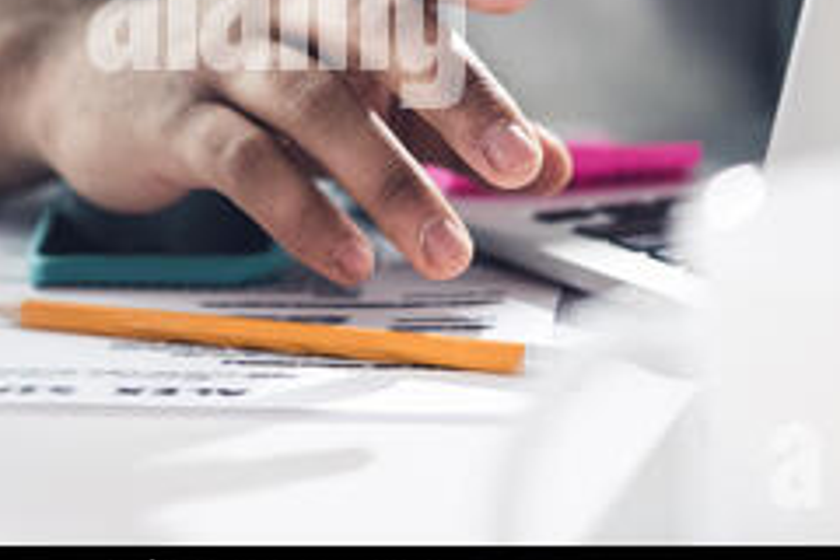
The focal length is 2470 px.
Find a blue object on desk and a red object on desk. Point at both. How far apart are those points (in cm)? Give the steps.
Blue object on desk: pixel (152, 246), depth ≈ 83.9 cm
Red object on desk: pixel (600, 166), depth ≈ 91.4 cm
Offset across the image ≈ 16.4 cm
Depth offset = 91.4 - 83.9 = 7.5 cm
Total distance = √(offset across the image² + depth offset²) = √(16.4² + 7.5²) = 18.0 cm
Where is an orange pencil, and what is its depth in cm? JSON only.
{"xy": [264, 334], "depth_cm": 74.4}
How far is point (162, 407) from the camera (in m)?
0.687
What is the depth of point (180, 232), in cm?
84.4
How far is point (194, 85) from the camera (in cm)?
83.6
